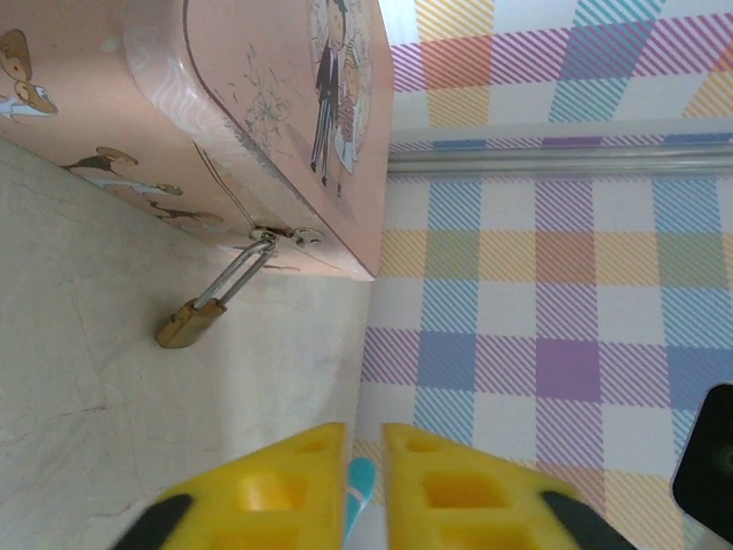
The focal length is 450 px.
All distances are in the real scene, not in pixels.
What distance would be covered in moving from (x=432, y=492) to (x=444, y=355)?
2.128ft

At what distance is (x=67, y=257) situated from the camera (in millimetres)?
172

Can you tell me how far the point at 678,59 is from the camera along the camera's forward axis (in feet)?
1.78

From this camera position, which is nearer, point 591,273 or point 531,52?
point 531,52

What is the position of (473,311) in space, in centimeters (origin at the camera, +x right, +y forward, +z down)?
(18.0, 71.4, 5.5)

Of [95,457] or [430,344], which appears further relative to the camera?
[430,344]

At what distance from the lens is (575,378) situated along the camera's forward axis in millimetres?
651

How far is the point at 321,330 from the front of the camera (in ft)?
1.56

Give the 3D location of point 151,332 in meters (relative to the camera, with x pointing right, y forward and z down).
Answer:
(-0.102, 0.220, 0.028)

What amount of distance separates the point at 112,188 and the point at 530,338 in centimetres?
62.9

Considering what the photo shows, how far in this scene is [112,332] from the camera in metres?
0.20

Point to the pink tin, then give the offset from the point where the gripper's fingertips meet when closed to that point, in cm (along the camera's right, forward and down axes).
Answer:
(229,102), offset (-3.7, 3.0, -8.3)

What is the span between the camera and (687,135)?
0.67 metres

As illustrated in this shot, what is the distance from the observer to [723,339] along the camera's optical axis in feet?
2.05

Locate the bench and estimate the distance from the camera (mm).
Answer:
(80, 435), 182 mm

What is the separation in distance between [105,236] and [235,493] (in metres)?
0.16

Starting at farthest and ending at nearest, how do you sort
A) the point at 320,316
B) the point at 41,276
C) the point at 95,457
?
1. the point at 320,316
2. the point at 95,457
3. the point at 41,276

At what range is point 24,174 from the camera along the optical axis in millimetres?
154

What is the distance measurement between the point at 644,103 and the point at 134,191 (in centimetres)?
68.7
